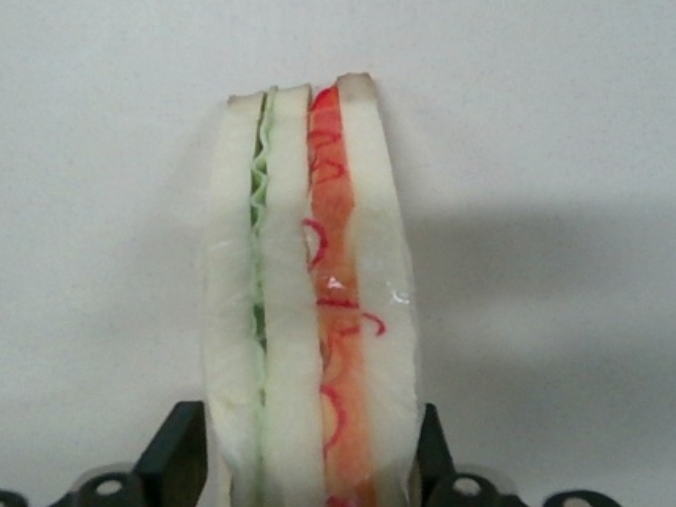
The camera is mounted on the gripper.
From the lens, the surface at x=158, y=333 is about 8.3in away.
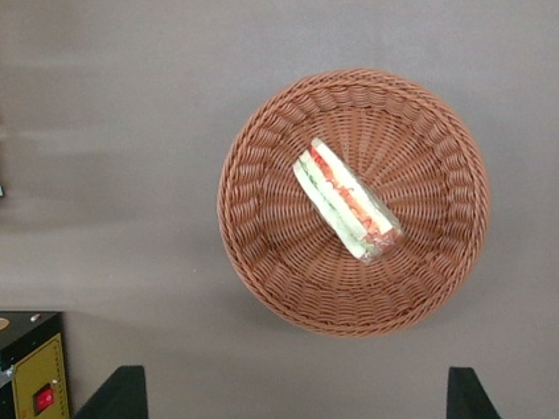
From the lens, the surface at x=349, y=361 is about 24.9in away.
